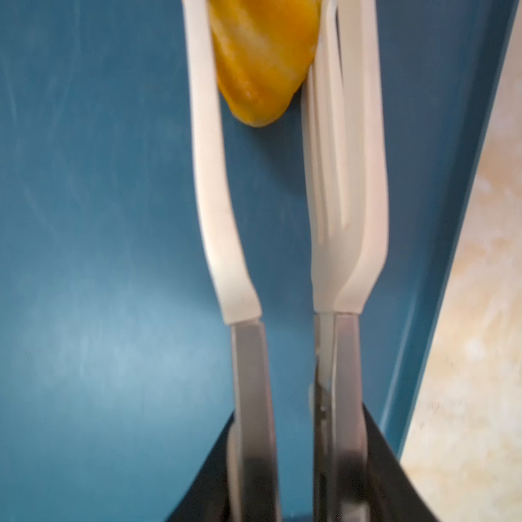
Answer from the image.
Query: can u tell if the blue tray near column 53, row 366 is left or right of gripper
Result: Should be left.
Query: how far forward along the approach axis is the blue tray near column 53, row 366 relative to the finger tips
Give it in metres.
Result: Close to 0.029 m.
